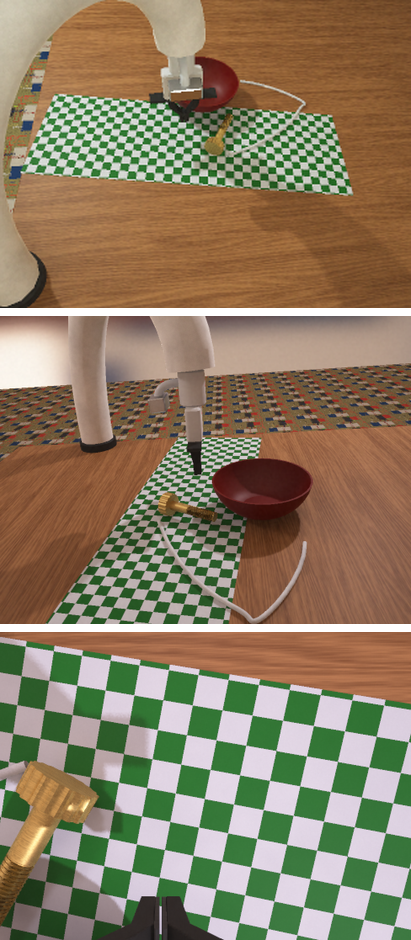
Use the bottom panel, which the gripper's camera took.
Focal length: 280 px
Is the bolt at <30, 841> or the point at <366, 641> the nearer one? Answer: bolt at <30, 841>
Depth of the point at <282, 872> from the viewer, in cm? No need to be exact. Just the number. Answer: 17
How far is the point at <247, 898> from where the picture was taken, in cm? No need to be exact. Just the number. Answer: 17
Determine whether the point at <310, 783> is located at a distance greater than 40cm from the camera. Reply YES or NO. Answer: NO
distance camera the point at <75, 705>
In cm, please. No need to be exact. Just the number. Answer: 16
Guess how far the point at <246, 776> is from the lens. In cm, please. No need to be exact. Just the number. Answer: 17
